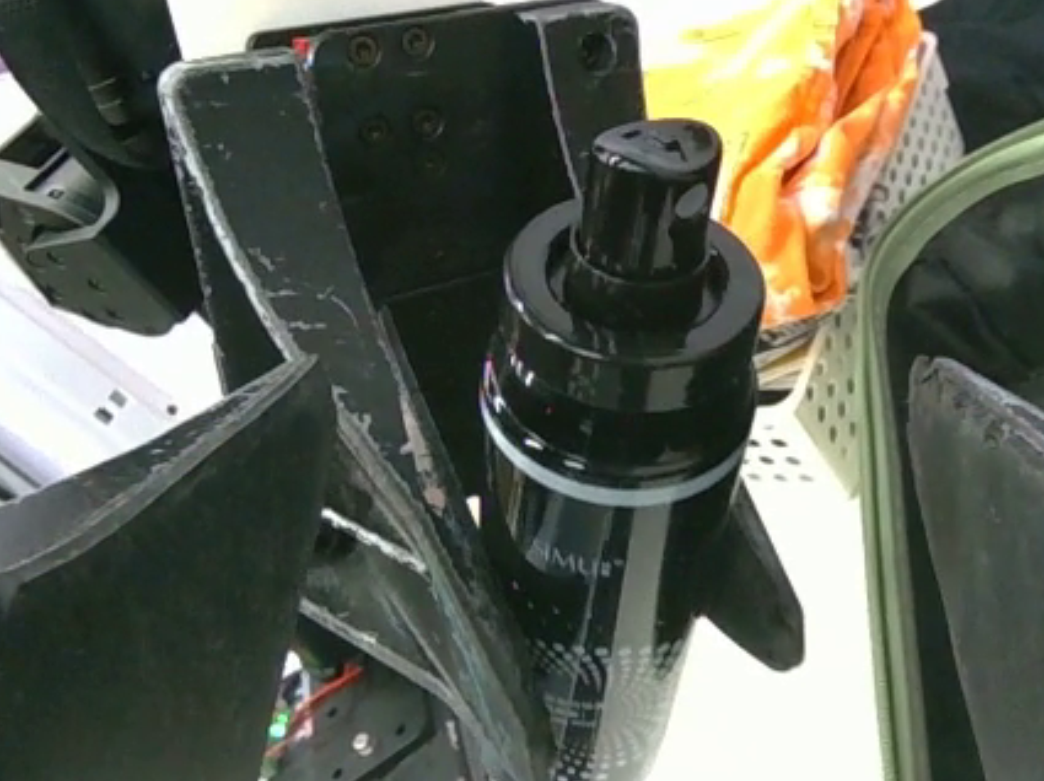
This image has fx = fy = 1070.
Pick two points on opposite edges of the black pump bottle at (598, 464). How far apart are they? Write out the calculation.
Physical size ≈ 3.4 cm
Edges: (489, 456), (736, 476)
Size in the image = sqrt((736 - 489)^2 + (476 - 456)^2) = 248 px
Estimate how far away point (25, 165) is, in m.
0.307
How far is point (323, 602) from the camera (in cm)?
18.9
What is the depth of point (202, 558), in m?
0.098
